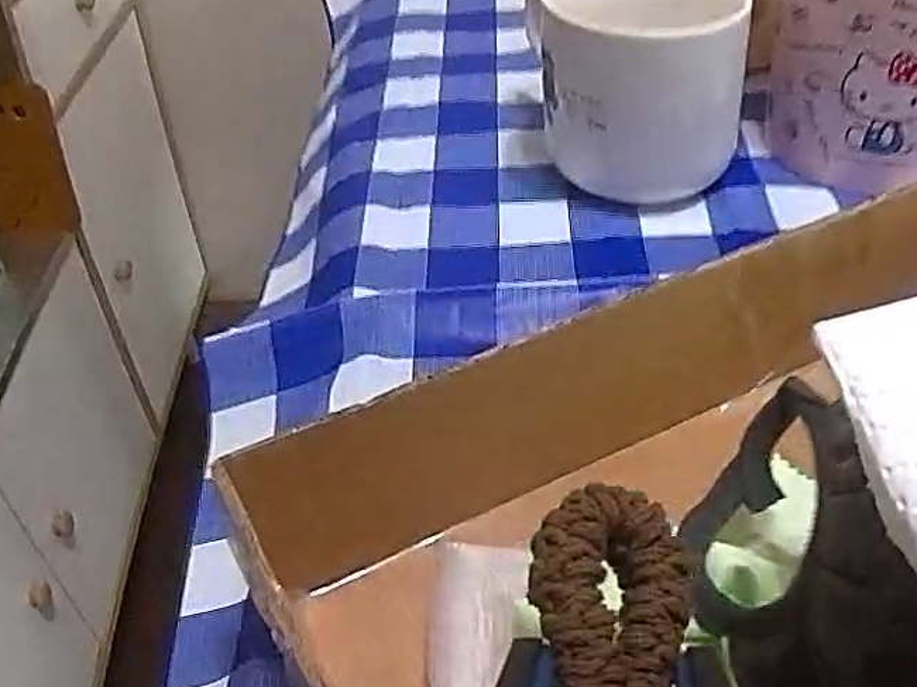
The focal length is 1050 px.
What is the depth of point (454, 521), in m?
0.301
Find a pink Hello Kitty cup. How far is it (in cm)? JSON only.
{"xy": [882, 11], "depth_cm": 37.3}
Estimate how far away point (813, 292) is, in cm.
32.7
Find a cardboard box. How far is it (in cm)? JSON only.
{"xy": [508, 378], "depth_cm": 27.5}
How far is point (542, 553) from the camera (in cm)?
15.8
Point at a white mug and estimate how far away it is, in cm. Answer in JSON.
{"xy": [642, 75], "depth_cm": 37.0}
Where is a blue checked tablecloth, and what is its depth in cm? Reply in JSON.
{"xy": [395, 138], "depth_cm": 45.5}
